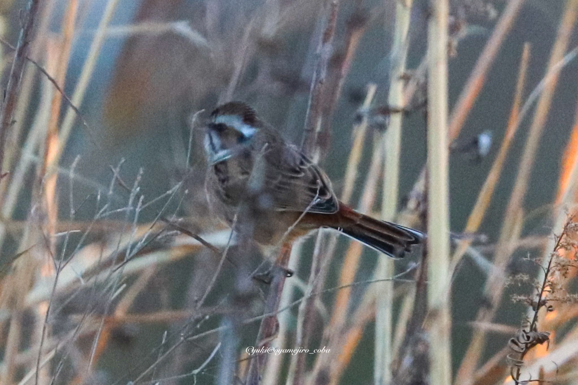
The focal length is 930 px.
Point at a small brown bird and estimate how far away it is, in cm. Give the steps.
Position in the image: (282, 187)
Opposite edges: (204, 140), (402, 256)
Span in the image = sqrt((402 - 204)^2 + (256 - 140)^2) = 229 px
True span: about 15.5 cm
Depth = focal length * true span / span in the image = 930 * 15.5 / 229 = 62.9 cm
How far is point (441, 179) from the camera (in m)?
0.570
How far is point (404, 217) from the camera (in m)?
0.652
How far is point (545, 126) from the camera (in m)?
0.648
